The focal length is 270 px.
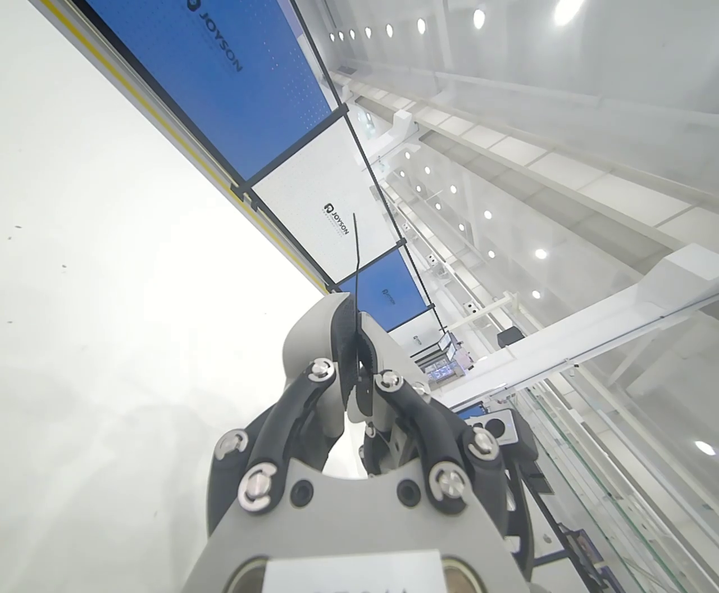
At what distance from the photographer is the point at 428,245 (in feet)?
21.77

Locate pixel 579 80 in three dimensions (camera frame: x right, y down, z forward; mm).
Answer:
(3141, -3246, 3379)

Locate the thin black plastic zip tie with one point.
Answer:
(357, 265)

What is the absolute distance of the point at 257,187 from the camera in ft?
6.56

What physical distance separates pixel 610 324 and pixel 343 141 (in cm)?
377.2

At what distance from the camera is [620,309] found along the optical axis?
3.08 meters

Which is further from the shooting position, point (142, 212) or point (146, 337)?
point (142, 212)

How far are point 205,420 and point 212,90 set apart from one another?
2178mm

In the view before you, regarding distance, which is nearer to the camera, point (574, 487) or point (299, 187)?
point (299, 187)

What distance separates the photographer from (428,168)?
709.4 centimetres

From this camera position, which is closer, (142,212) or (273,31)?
(142,212)

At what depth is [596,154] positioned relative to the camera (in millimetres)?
3719

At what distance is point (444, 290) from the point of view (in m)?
6.17

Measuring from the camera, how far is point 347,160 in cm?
204.7

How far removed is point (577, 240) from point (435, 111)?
4.80 m

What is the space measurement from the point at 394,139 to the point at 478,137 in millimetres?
2583

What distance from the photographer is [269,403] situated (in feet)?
0.87

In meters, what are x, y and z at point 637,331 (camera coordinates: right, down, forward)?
(3.373, 0.213, 2.933)
